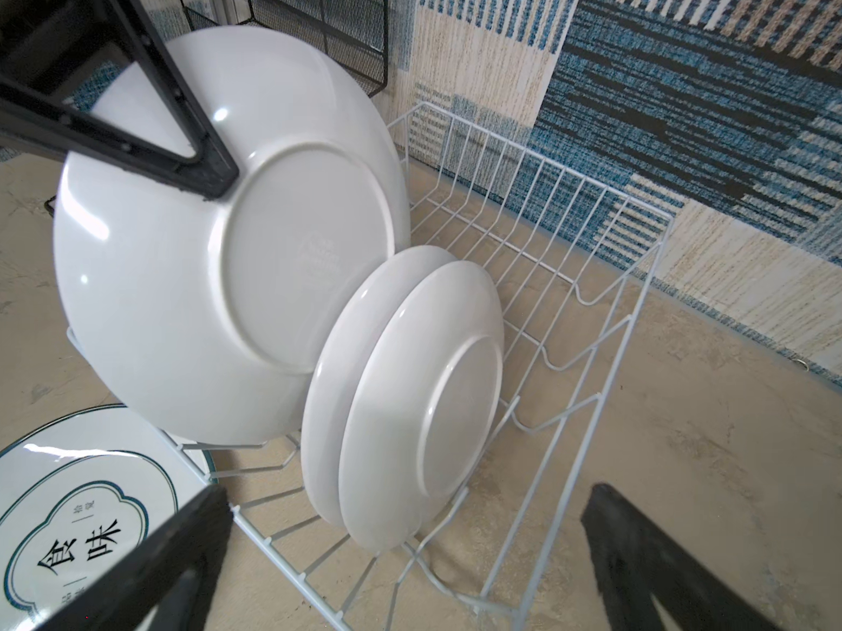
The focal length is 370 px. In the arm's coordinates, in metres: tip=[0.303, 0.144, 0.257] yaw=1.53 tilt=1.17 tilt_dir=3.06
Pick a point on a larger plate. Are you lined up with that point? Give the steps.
Larger plate: pixel (65, 501)
Going straight down, the gripper lands at: (374, 589)
Gap right in the image: about -0.245 m
Gap up in the image: about 0.054 m
Image right, in the arm's axes = (cos(yaw), sin(yaw)) = (cos(1.53), sin(1.53)) = (0.041, 0.999)
Image up, in the arm's axes = (-sin(yaw), cos(yaw)) = (-0.999, 0.041)
Move = gap right * image right + gap up * image up = -0.245 * (0.041, 0.999) + 0.054 * (-0.999, 0.041) = (-0.064, -0.243) m
Goal = tip + move = (0.303, 0.144) + (-0.064, -0.243) = (0.239, -0.099) m
Length of the move = sqrt((-0.064)^2 + (-0.243)^2) = 0.251 m
Lined up (within 0.02 m)? 0.251 >= 0.02, so no
